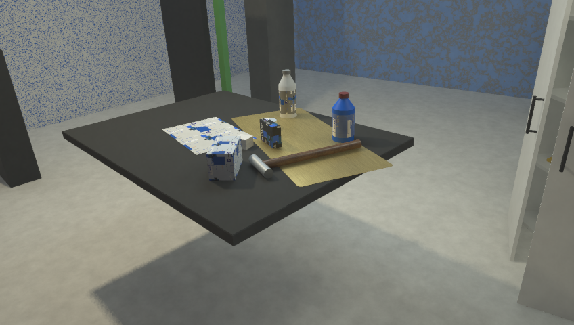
Q1. If I drew a straight line from the spot at <336, 107> to the block seen at <246, 141>, how long would it be? A rough figure will do.
A1. ~0.3 meters

Q2. camera to the block seen at <246, 141> distance pls
A rough figure will do.
A2. Looks like 1.3 meters.

Q3. How long would a straight line from the box seen at <270, 133> to the spot at <131, 171> be? A rough figure will do.
A3. About 0.4 meters apart.

Q4. Estimate the distance that separates the spot at <472, 196> and the spot at <250, 146>. A rough figure will do.
A4. approx 1.4 meters

Q5. Estimate how far the spot at <310, 154> lies from the spot at <334, 114> in the physical scene. A rough figure will do.
A5. That's roughly 0.2 meters.

